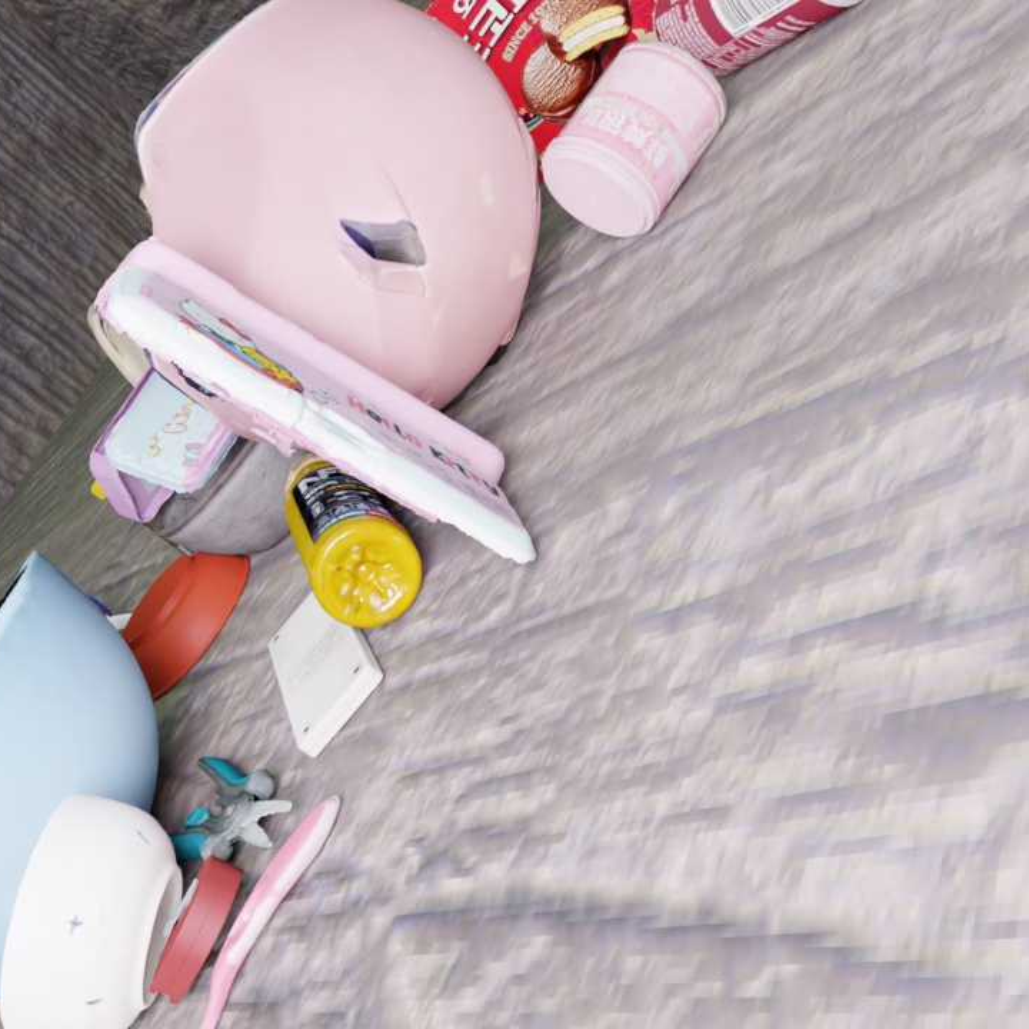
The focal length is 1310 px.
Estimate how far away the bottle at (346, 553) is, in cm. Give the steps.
Edge pixels: (310, 455), (375, 628)
Real size ≈ 9.7 cm
Size in pixels = sqrt((375 - 310)^2 + (628 - 455)^2) = 185 px
Depth = focal length * real size / size in pixels = 1310 * 9.7 / 185 = 68.7 cm
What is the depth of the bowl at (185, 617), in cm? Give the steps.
Edge pixels: (247, 557), (151, 694)
Real size ≈ 11.5 cm
Size in pixels = sqrt((247 - 151)^2 + (694 - 557)^2) = 167 px
Depth = focal length * real size / size in pixels = 1310 * 11.5 / 167 = 90.2 cm
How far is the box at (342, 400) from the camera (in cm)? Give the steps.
Edge pixels: (103, 288), (535, 553)
Real size ≈ 22.1 cm
Size in pixels = sqrt((535 - 103)^2 + (553 - 288)^2) = 507 px
Depth = focal length * real size / size in pixels = 1310 * 22.1 / 507 = 57.1 cm
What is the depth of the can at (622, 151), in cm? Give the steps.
Edge pixels: (696, 58), (575, 219)
Real size ≈ 10.4 cm
Size in pixels = sqrt((696 - 575)^2 + (219 - 58)^2) = 201 px
Depth = focal length * real size / size in pixels = 1310 * 10.4 / 201 = 67.8 cm
